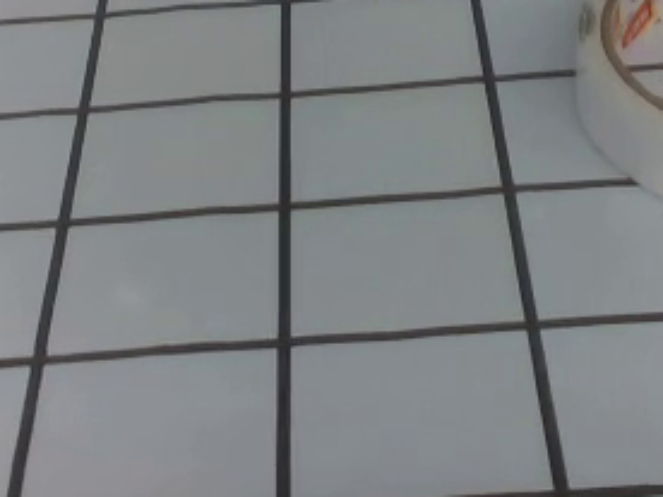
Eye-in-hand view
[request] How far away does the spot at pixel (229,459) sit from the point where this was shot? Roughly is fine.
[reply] Seen from the camera, the spot at pixel (229,459) lies at a depth of 28 centimetres.
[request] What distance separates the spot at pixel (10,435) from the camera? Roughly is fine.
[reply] Along the camera's viewing axis, the spot at pixel (10,435) is 29 centimetres out.
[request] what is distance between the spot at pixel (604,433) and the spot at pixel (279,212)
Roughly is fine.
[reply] A straight line from the spot at pixel (604,433) to the spot at pixel (279,212) would be 9 centimetres long.
